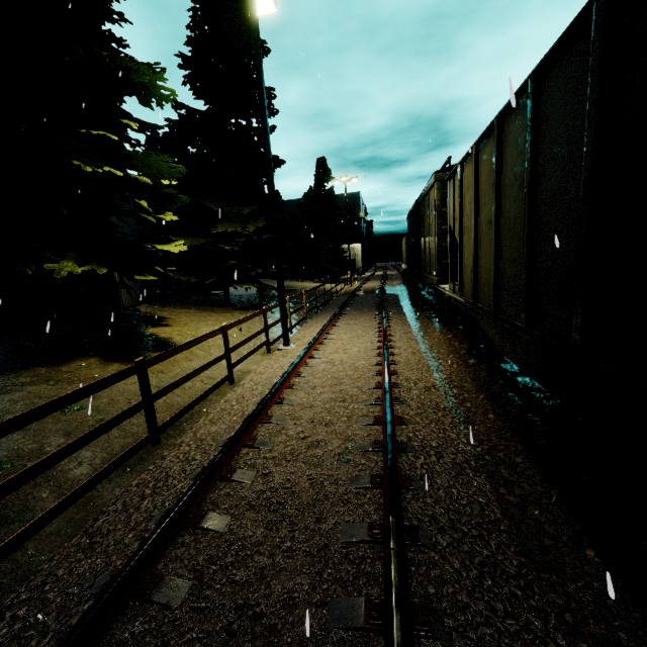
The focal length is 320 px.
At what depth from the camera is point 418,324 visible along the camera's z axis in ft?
39.5

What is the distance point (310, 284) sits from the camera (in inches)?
1227

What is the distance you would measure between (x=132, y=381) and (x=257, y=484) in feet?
13.5

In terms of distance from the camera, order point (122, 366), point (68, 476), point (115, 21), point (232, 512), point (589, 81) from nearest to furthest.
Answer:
point (589, 81) < point (232, 512) < point (68, 476) < point (122, 366) < point (115, 21)

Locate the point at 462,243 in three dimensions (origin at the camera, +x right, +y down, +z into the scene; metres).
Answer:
(3.06, -1.77, 7.12)

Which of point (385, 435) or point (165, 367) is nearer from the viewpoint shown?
point (385, 435)

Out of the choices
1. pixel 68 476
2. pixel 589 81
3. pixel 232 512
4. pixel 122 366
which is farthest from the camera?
pixel 122 366

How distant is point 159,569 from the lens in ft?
9.01

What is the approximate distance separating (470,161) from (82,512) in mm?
8147

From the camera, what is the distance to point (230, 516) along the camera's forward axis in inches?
130

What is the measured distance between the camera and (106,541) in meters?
3.15

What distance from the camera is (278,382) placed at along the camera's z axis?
632cm

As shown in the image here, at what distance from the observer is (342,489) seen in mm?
3553

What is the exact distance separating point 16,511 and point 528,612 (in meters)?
4.85

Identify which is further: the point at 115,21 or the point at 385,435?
the point at 115,21

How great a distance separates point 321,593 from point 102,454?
365cm

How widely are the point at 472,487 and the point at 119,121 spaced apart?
444 inches

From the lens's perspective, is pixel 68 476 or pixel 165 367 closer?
pixel 68 476

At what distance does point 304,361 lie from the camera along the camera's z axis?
815 centimetres

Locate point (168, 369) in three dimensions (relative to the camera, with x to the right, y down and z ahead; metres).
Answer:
(-3.55, 1.05, 7.39)

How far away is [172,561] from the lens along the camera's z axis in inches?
111

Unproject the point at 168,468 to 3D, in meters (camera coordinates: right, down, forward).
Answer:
(-2.06, 1.92, 4.29)

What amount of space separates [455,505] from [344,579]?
4.46ft
